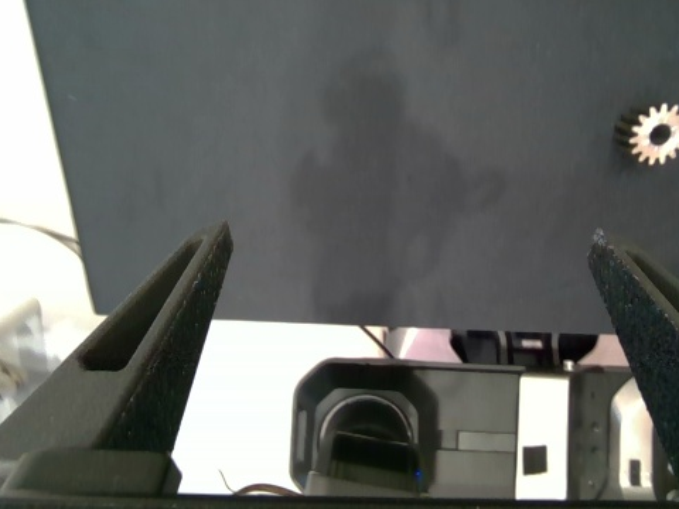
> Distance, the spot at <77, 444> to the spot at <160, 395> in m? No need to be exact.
It's about 0.02 m.
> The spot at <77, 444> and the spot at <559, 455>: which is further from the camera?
The spot at <559, 455> is more distant.
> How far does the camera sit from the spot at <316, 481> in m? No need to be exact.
It's roughly 0.32 m from the lens.
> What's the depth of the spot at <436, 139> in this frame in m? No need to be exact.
Somewhere near 0.35 m.
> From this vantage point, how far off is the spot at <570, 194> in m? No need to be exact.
Approximately 0.35 m.
